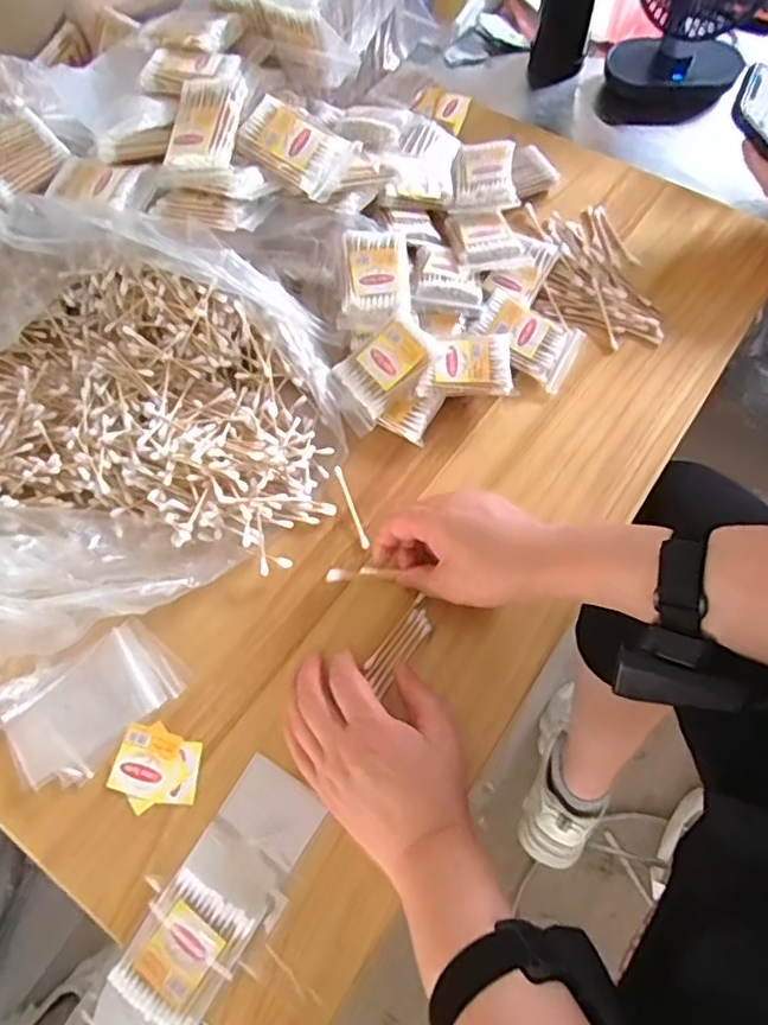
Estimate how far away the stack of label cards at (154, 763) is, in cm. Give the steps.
Edge pixels: (110, 768), (200, 768)
Physical size ~ 6.0 cm
Apparent size = 200 - 110 = 90 px
Focal length ~ 660 px
Depth = focal length * physical size / apparent size = 660 * 6.0 / 90 = 44.0 cm
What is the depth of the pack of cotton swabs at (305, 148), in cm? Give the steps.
Edge pixels: (245, 120), (341, 181)
Physical size ~ 9.2 cm
Apparent size = sqrt((341 - 245)**2 + (181 - 120)**2) = 114 px
Depth = focal length * physical size / apparent size = 660 * 9.2 / 114 = 53.3 cm
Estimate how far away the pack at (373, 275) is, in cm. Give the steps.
Edge pixels: (372, 230), (372, 332)
Physical size ~ 8.6 cm
Apparent size = 332 - 230 = 102 px
Depth = focal length * physical size / apparent size = 660 * 8.6 / 102 = 55.6 cm
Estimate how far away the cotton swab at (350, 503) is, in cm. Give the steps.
Edge pixels: (337, 465), (367, 549)
Physical size ~ 7.0 cm
Apparent size = sqrt((367 - 337)**2 + (549 - 465)**2) = 89 px
Depth = focal length * physical size / apparent size = 660 * 7.0 / 89 = 51.9 cm
